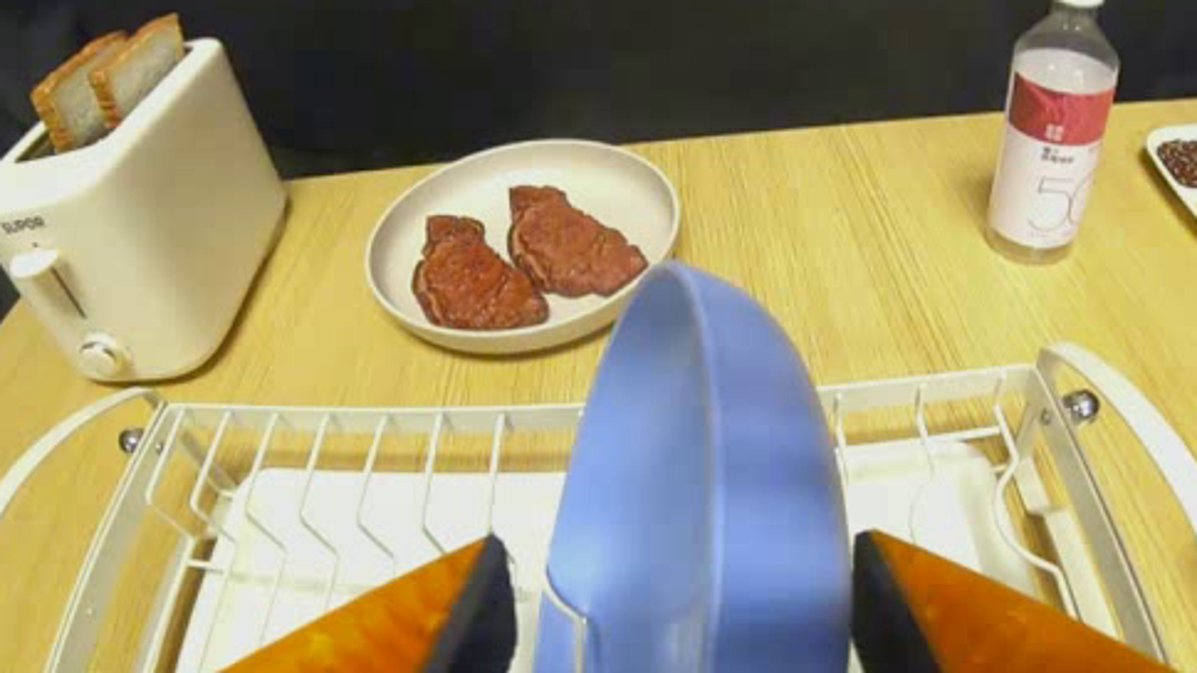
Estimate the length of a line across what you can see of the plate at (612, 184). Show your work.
Real size ≈ 19.6 cm
Opposite edges: (372, 285), (679, 208)
Size in pixels = √((679 - 372)² + (285 - 208)²) = 317 px
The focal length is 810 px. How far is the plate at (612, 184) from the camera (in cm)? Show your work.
Depth = focal length × real size / size in pixels = 810 × 19.6 / 317 = 50.1 cm
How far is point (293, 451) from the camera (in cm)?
36.2
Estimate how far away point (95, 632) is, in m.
0.21
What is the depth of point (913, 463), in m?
0.33
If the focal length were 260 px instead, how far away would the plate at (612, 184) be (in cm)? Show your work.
Depth = focal length × real size / size in pixels = 260 × 19.6 / 317 = 16.1 cm
